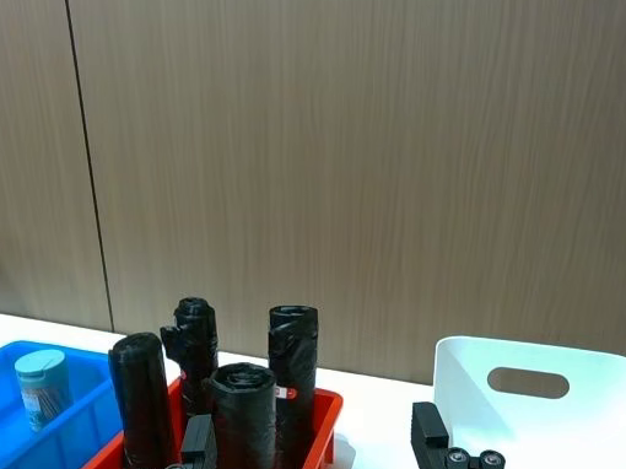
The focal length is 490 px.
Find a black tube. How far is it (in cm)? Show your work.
Position in the image: (136, 356)
Endpoints: (120, 412), (168, 407)
Size in the image = √((168 − 120)² + (412 − 407)²) = 48 px
Physical size ≈ 3.7 cm
Distance = focal length × physical size ÷ size in the image = 490 × 3.7 ÷ 48 = 37.8 cm
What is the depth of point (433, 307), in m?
0.589
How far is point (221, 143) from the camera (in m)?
0.608
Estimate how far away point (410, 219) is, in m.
0.564
